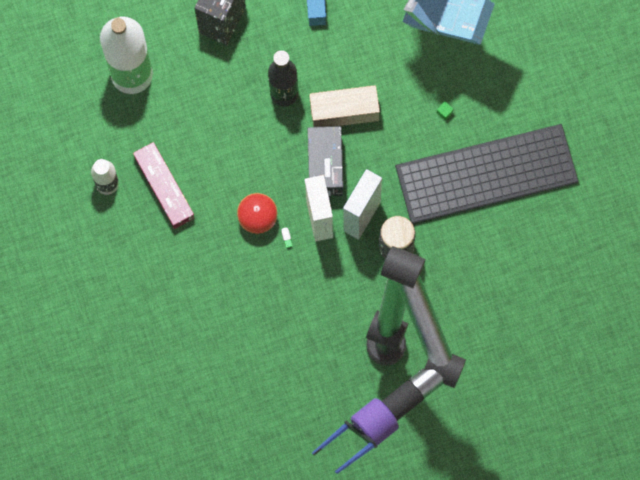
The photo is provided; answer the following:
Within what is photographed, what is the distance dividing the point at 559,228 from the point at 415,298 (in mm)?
575

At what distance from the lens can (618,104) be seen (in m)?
5.110

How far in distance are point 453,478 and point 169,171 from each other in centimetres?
85.8

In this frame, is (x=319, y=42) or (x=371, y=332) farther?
(x=319, y=42)

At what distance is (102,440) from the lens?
4948mm

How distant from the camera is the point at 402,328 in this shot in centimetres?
481.1

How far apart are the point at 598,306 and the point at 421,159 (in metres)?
0.474

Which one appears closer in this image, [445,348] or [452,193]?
[445,348]

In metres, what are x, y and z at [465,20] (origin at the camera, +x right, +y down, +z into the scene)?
(0.291, -0.439, 4.897)

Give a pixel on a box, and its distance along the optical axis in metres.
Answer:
(362, 204), 4.870 metres

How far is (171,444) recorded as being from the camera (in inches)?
194.67

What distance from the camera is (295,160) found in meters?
5.089

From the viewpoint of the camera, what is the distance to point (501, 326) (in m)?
4.997

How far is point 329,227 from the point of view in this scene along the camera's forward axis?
195.24 inches

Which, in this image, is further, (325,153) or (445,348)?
(325,153)

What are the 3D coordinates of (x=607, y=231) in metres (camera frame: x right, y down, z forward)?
(0.592, -0.018, 5.043)

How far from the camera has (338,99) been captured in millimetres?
5053

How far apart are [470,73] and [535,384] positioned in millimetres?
674
